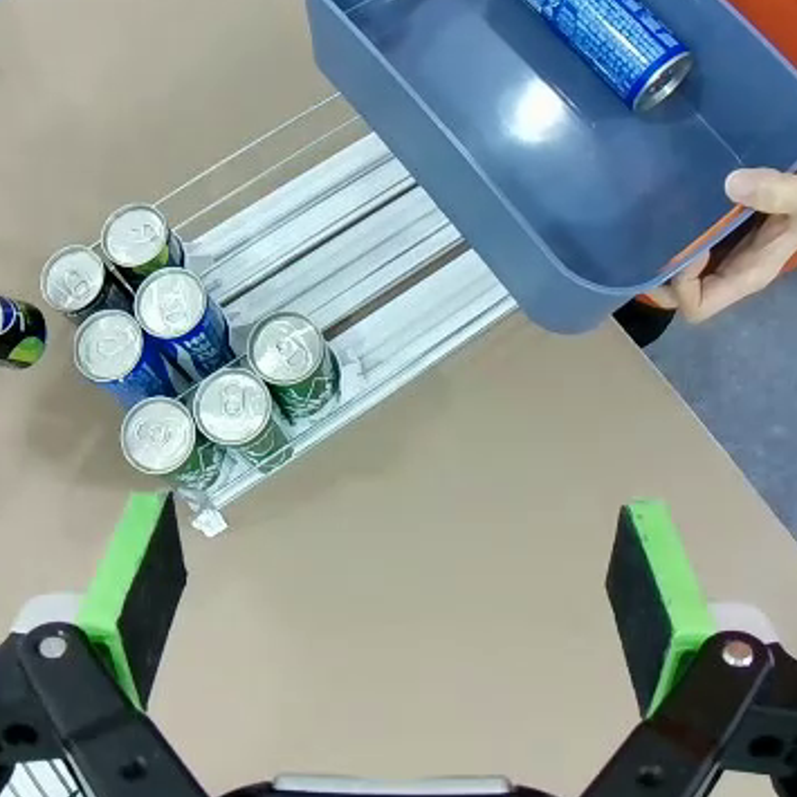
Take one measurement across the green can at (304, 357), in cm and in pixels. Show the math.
True size ≈ 4.6 cm
Opposite edges: (268, 382), (326, 344)
Size in the image = sqrt((326 - 268)^2 + (382 - 344)^2) = 69 px
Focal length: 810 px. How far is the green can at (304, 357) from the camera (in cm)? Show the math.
Distance = focal length * true size / size in the image = 810 * 4.6 / 69 = 54.0 cm
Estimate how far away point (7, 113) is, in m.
0.775
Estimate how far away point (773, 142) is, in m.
0.464
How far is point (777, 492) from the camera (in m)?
1.500
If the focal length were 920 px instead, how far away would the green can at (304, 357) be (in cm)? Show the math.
Distance = focal length * true size / size in the image = 920 * 4.6 / 69 = 61.3 cm
